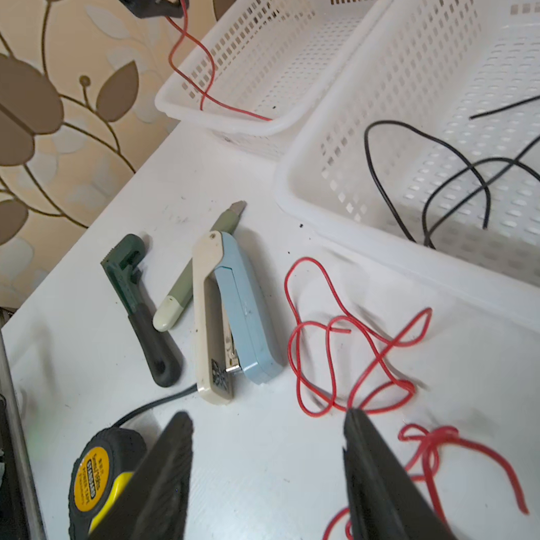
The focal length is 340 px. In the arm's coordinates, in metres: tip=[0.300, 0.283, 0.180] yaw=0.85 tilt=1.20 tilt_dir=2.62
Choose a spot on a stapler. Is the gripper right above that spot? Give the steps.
Stapler: pixel (233, 319)
Spot straight below the gripper: (386, 487)
Offset right in the picture ≈ -0.097 m
Offset up in the picture ≈ 0.113 m
Picture right, in the arm's axes = (cos(yaw), sin(yaw)) = (cos(0.85), sin(0.85)) = (0.660, 0.751)
Picture up, in the arm's axes = (-sin(yaw), cos(yaw)) = (-0.751, 0.660)
Move = offset right × picture right + offset up × picture up = -0.097 × (0.660, 0.751) + 0.113 × (-0.751, 0.660) = (-0.149, 0.002) m
New position = tip + move = (0.300, 0.283) + (-0.149, 0.002) = (0.151, 0.285) m
Length of the move = √((-0.149)² + 0.002²) = 0.149 m
Lined up (within 0.02 m)? 0.149 ≥ 0.02, so no
